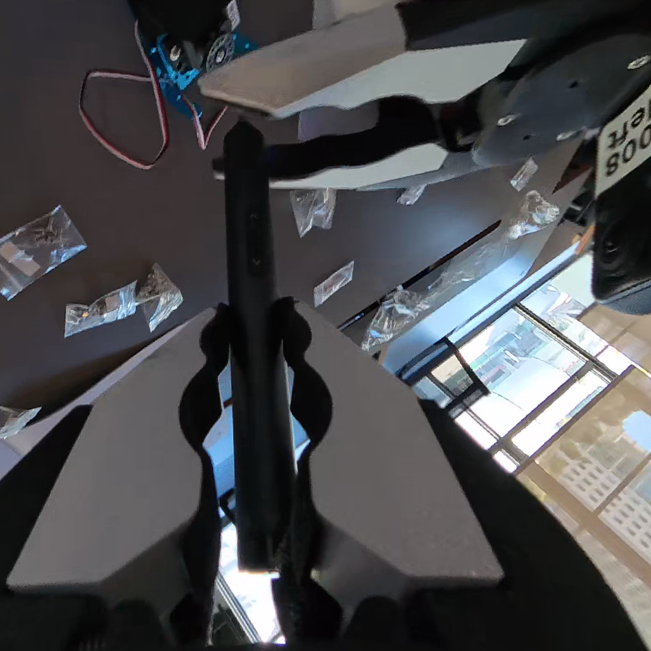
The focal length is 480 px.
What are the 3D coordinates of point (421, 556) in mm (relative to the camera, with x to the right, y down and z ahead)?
(13, 32, 67)

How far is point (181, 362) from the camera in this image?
103 millimetres

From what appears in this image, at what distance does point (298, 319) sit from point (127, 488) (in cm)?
6.2

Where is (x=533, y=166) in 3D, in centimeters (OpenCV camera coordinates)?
(30.2, -23.5, 78.3)

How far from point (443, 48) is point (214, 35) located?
0.434 feet

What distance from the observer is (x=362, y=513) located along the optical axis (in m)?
0.07

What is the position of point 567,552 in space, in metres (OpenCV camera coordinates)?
(0.033, 0.032, 0.071)

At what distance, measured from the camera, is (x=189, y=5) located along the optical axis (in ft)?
0.76

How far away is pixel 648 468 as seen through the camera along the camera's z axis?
3.96 meters

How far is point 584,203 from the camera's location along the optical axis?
2989mm

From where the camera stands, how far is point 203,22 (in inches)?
9.01

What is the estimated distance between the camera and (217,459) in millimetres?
847

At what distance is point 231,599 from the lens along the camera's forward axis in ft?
9.71

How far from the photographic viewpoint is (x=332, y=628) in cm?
8.7

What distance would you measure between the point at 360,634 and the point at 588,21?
18.7 cm

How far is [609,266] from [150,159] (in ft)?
0.86
